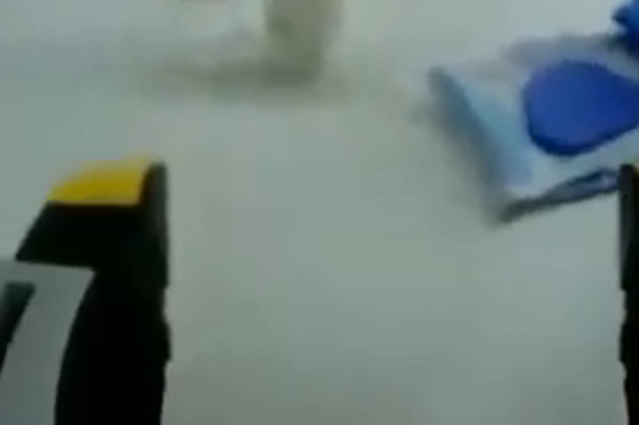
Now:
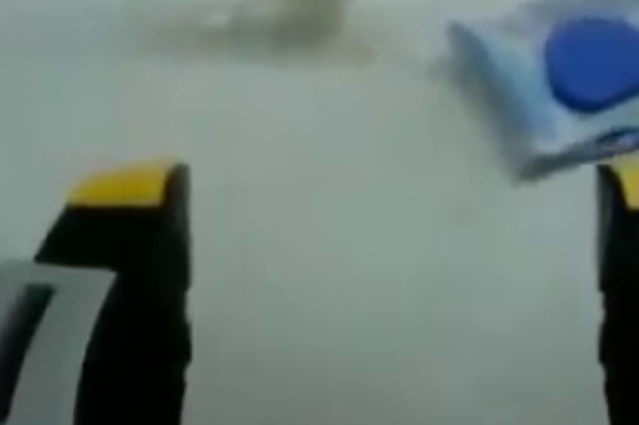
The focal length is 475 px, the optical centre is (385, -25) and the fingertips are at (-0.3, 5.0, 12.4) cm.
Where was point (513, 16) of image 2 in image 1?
[495, 60]
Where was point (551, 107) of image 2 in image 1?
[529, 151]
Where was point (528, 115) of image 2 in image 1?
[506, 159]
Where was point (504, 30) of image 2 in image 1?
[485, 75]
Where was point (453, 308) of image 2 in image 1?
[430, 340]
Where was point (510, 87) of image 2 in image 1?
[489, 132]
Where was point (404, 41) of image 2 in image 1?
[388, 74]
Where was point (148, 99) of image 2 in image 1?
[135, 133]
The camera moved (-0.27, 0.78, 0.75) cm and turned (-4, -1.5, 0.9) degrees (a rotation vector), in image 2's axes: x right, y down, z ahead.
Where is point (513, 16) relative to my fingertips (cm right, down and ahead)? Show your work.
In image 1: (495, 60)
Lens distortion: small
Corrected for the turn = (495, 60) rotated by (4, 1.5, -0.9) degrees = (508, 25)
Parallax in y = 25 - 16 = 9 px, too small to triangulate
Estimated depth ≈ 32.2 cm
Right of the camera ≈ 8.9 cm
Down from the camera ≈ 2.9 cm
Offset = (right, down, depth) - fingertips = (8.9, 2.9, 32.2) - (-0.3, 5.0, 12.4) = (9.2, -2.1, 19.8) cm
Between the fingers? no
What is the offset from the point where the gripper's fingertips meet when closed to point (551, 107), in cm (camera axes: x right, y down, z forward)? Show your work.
In image 1: (529, 151)
Lens distortion: too large to triangulate
Estimated depth ≈ 26.2 cm
Right of the camera ≈ 9.8 cm
Down from the camera ≈ 7.9 cm
Offset = (right, down, depth) - fingertips = (9.8, 7.9, 26.2) - (-0.3, 5.0, 12.4) = (10.1, 2.9, 13.8) cm
Between the fingers? no
